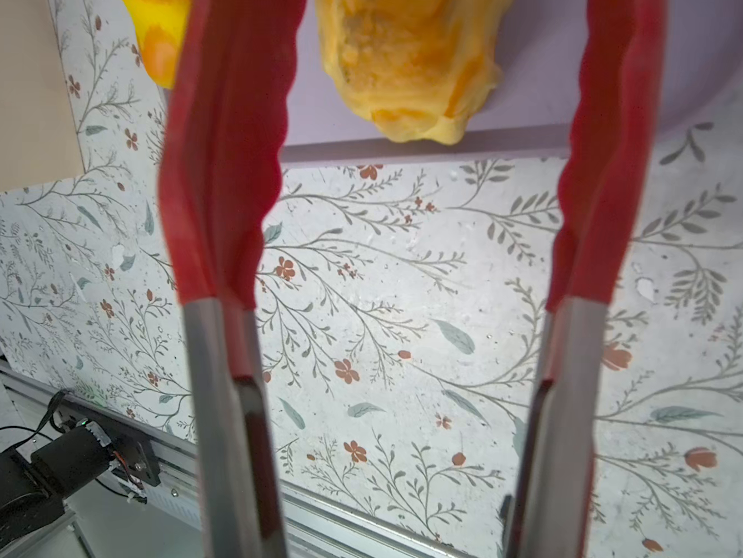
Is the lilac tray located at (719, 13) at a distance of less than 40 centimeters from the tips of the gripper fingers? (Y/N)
Y.
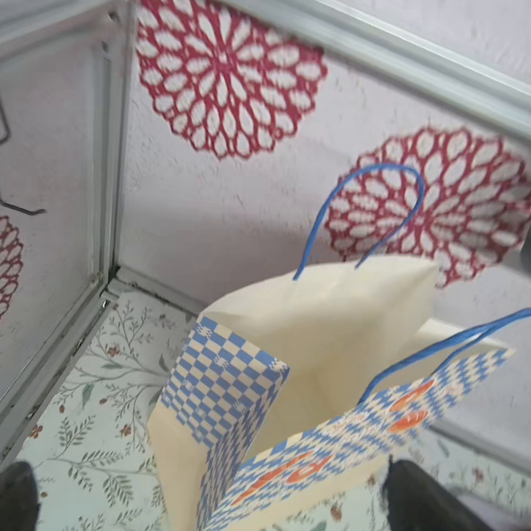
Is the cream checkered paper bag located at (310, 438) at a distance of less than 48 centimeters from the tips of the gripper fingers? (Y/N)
Y.
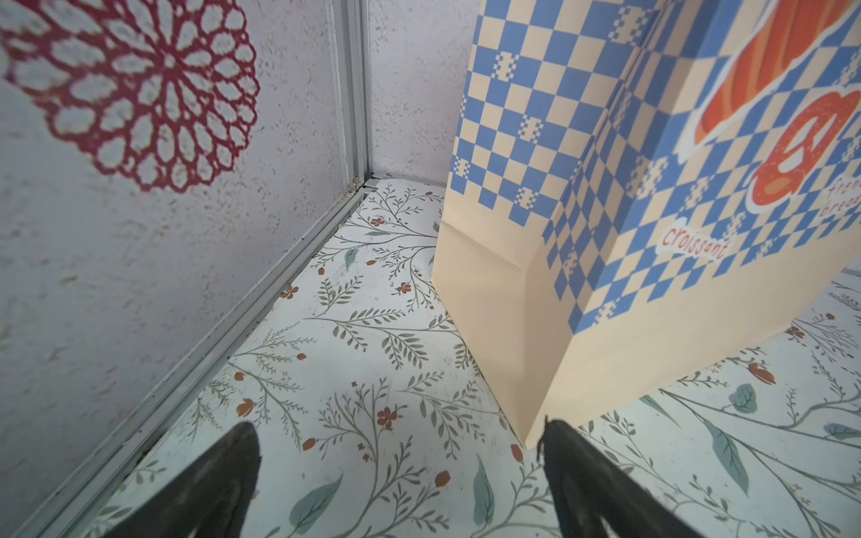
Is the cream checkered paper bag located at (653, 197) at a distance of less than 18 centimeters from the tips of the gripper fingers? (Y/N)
Y.
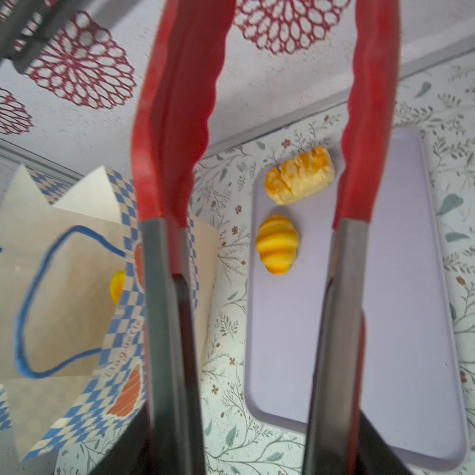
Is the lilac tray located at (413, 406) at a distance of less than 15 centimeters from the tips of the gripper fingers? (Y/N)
N.
